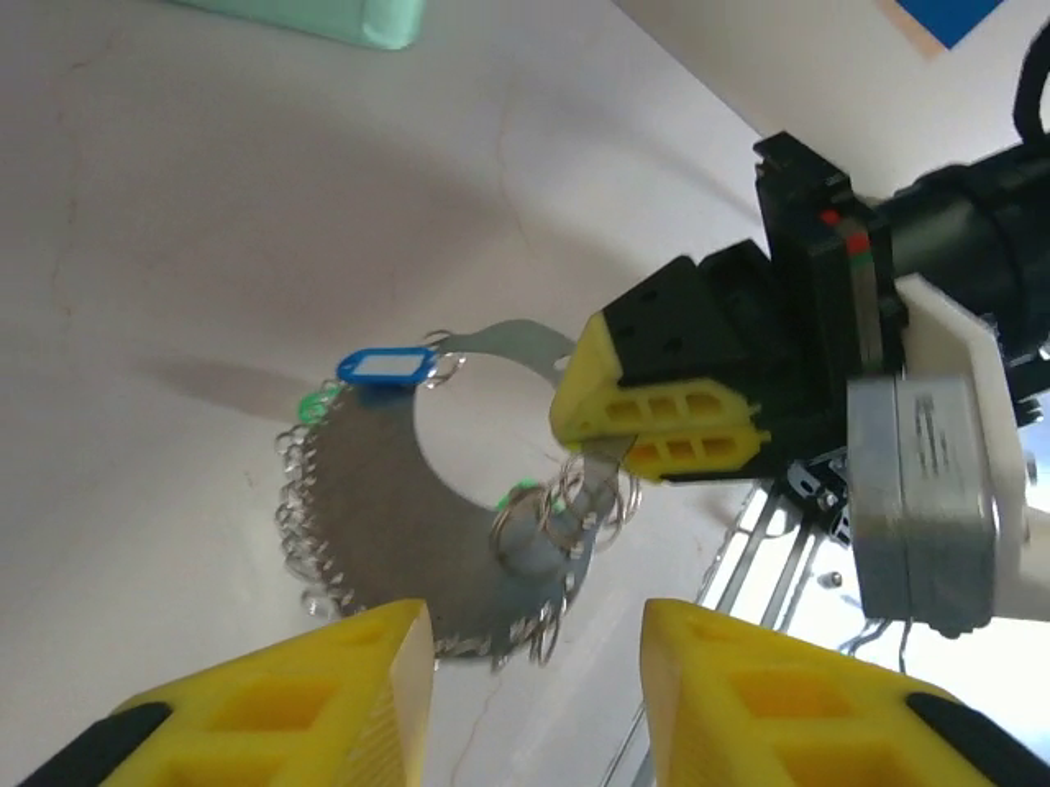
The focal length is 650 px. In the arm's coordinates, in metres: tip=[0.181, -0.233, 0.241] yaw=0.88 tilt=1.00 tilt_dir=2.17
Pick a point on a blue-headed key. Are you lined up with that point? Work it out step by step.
Blue-headed key: pixel (386, 364)
Spot straight below the gripper: (332, 701)
Offset right in the image ≈ -0.004 m
Offset up in the image ≈ 0.124 m
Image right, in the arm's axes = (cos(yaw), sin(yaw)) = (cos(0.88), sin(0.88)) = (0.637, 0.771)
Image up, in the arm's axes = (-sin(yaw), cos(yaw)) = (-0.771, 0.637)
Move = offset right × image right + offset up × image up = -0.004 × (0.637, 0.771) + 0.124 × (-0.771, 0.637) = (-0.098, 0.076) m
Goal = tip + move = (0.181, -0.233) + (-0.098, 0.076) = (0.083, -0.157) m
Length of the move = √((-0.098)² + 0.076²) = 0.124 m
Lined up (within 0.02 m)? 0.124 ≥ 0.02, so no
